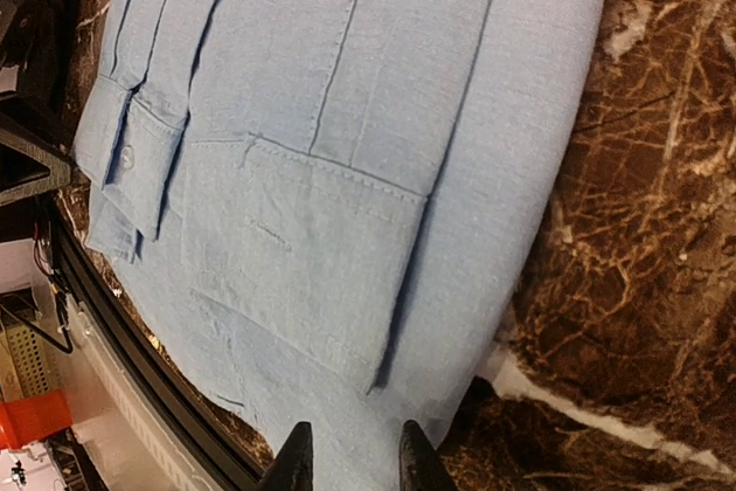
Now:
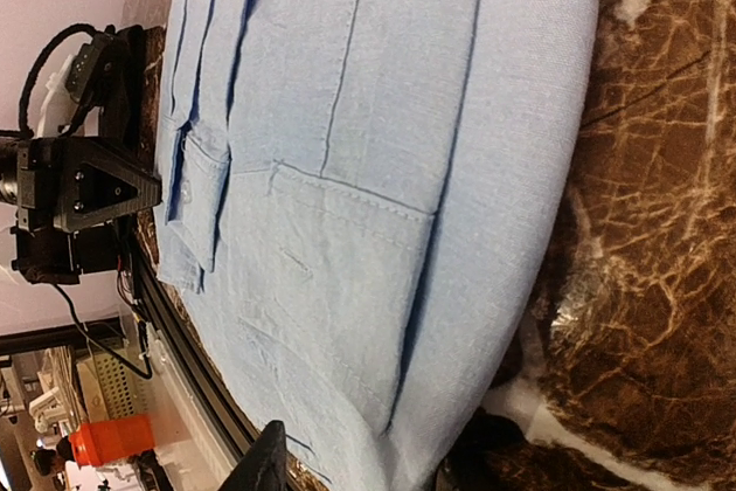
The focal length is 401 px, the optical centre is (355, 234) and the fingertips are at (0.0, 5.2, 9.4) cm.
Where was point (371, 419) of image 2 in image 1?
[356, 380]
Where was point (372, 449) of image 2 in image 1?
[355, 407]
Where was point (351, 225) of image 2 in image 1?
[342, 202]
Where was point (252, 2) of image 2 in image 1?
out of view
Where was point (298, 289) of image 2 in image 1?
[272, 261]
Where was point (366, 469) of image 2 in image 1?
[339, 430]
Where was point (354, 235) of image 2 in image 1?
[345, 212]
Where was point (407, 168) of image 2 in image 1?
[405, 155]
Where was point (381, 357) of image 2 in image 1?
[371, 323]
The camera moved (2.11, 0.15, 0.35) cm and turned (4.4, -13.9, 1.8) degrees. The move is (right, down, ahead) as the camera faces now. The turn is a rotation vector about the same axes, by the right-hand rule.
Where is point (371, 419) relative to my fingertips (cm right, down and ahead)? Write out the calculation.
Match in image 1: (356, 380)
Lens distortion: small
With the camera's turn undone = (356, 380) rotated by (-4.4, 13.9, -1.8) degrees = (463, 420)
Parallax in x = 463 - 371 = 92 px
Pixels from centre = 463 - 355 = 108 px
Depth = (focal length × move right - pixels from centre × move ahead) / parallax = (401 × 2.11 - 108 × 0.35) / 92 = (846.11 - 37.8) / 92 = 808.31 / 92 = 8.8 cm
Right of the camera ≈ 0.4 cm
Down from the camera ≈ 4.4 cm
From the fingertips = (right, down, depth) - fingertips = (0.4, 4.4, 8.8) - (0.0, 5.2, 9.4) = (0.4, -0.8, -0.6) cm
If I closed now, would that point be between the fingertips? yes
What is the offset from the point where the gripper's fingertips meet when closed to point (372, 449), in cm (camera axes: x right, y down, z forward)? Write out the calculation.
Match in image 1: (355, 407)
Lens distortion: significant, but it mostly cancels in the depth
With the camera's turn undone = (355, 407) rotated by (-4.4, 13.9, -1.8) degrees = (463, 450)
Parallax in x = 463 - 372 = 91 px
Pixels from centre = 463 - 355 = 108 px
Depth = (focal length × move right - pixels from centre × move ahead) / parallax = (401 × 2.11 - 108 × 0.35) / 91 = (846.11 - 37.8) / 91 = 808.31 / 91 = 8.9 cm
Right of the camera ≈ 0.4 cm
Down from the camera ≈ 5.3 cm
From the fingertips = (right, down, depth) - fingertips = (0.4, 5.3, 8.9) - (0.0, 5.2, 9.4) = (0.4, 0.1, -0.5) cm
If I closed now, would that point be between the fingertips? yes
